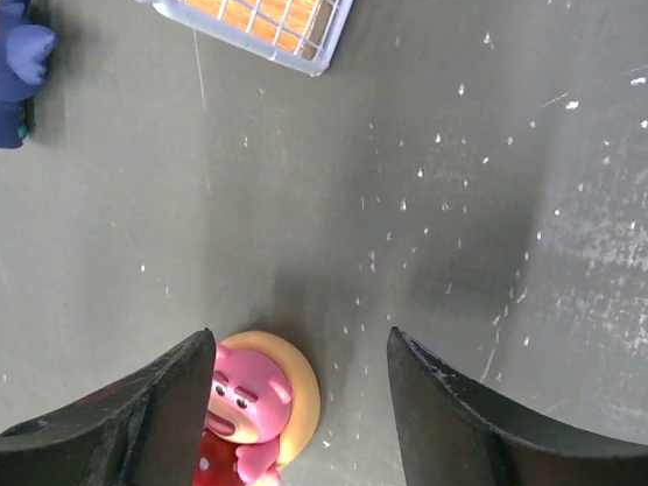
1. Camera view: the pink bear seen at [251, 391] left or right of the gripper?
Confirmed: left.
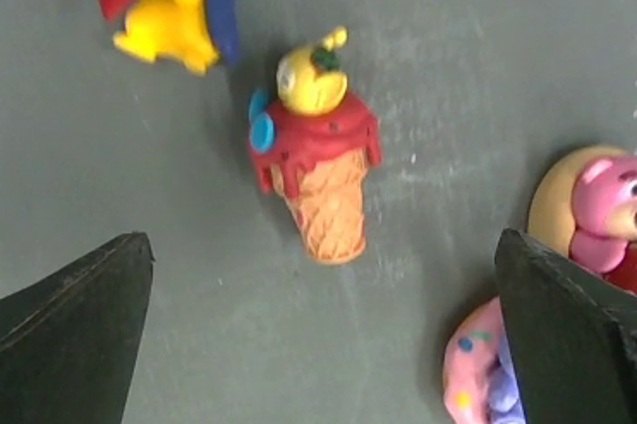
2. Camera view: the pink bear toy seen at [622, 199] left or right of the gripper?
Confirmed: right.
